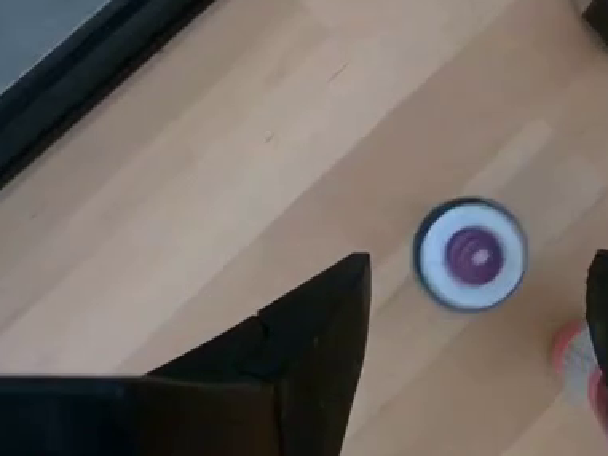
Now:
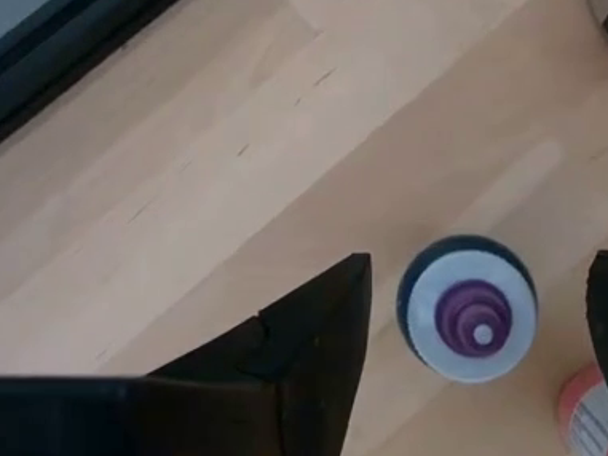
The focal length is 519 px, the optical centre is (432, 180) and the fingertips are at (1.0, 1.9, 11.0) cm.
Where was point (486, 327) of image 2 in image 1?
[482, 252]
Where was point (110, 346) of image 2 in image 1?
[145, 331]
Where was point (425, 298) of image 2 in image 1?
[436, 241]
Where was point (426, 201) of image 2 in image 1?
[433, 175]
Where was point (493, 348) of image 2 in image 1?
[489, 274]
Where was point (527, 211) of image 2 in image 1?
[522, 181]
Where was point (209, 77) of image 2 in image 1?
[236, 75]
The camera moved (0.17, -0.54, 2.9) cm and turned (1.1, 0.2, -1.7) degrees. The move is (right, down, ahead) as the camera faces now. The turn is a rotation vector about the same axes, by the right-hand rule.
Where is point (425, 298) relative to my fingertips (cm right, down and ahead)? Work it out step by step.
In image 1: (436, 241)
Lens distortion: small
Corrected for the turn = (436, 241) rotated by (-1.1, -0.2, 1.7) degrees = (432, 251)
Shift in y = 251 - 298 = -47 px
Pixels from centre = 251 - 180 = 71 px
Depth = (focal length · move down - pixels from centre · move ahead) / shift = (519 · (-0.54) - 71 · 2.9) / (-47) = (-280.26 - 205.9) / (-47) = -486.16 / (-47) = 10.3 cm
Right of the camera = (x - centre x) · depth / focal length = (425 - 432) · 10.3 / 519 = -0.1 cm
Down from the camera = (y - centre y) · depth / focal length = (298 - 180) · 10.3 / 519 = 2.3 cm
From the fingertips = (right, down, depth) - fingertips = (-0.1, 2.3, 10.3) - (1.0, 1.9, 11.0) = (-1.1, 0.4, -0.7) cm
Between the fingers? yes
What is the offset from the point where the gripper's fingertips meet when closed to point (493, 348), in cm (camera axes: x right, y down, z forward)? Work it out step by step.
In image 1: (489, 274)
Lens distortion: small
Corrected for the turn = (489, 274) rotated by (-1.1, -0.2, 1.7) degrees = (484, 286)
Shift in y = 286 - 348 = -62 px
Pixels from centre = 286 - 180 = 106 px
Depth = (focal length · move down - pixels from centre · move ahead) / shift = (519 · (-0.54) - 106 · 2.9) / (-62) = (-280.26 - 307.4) / (-62) = -587.66 / (-62) = 9.5 cm
Right of the camera = (x - centre x) · depth / focal length = (493 - 432) · 9.5 / 519 = 1.1 cm
Down from the camera = (y - centre y) · depth / focal length = (348 - 180) · 9.5 / 519 = 3.1 cm
From the fingertips = (right, down, depth) - fingertips = (1.1, 3.1, 9.5) - (1.0, 1.9, 11.0) = (0.1, 1.2, -1.5) cm
Between the fingers? yes
